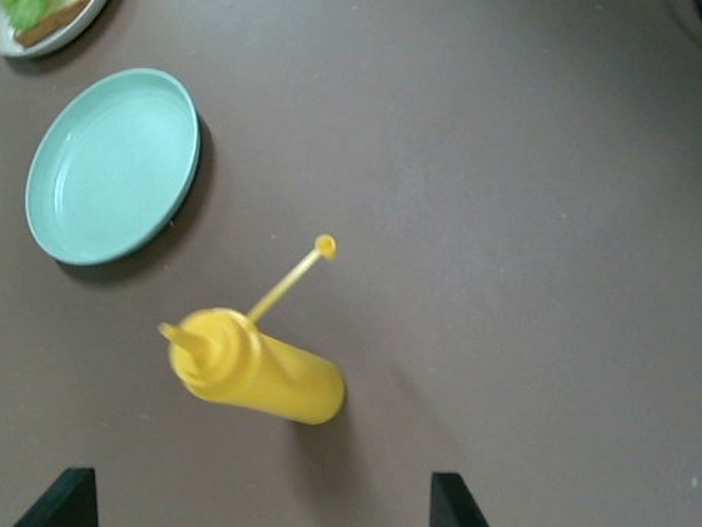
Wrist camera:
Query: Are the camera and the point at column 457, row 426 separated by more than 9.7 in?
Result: yes
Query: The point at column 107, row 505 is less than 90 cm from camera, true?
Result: yes
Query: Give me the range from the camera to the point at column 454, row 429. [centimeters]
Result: 36.6 cm
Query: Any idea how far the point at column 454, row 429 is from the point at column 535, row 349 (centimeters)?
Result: 7.1 cm
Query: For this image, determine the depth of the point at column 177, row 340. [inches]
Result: 10.3 in
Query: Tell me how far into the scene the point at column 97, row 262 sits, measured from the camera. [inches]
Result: 18.8 in
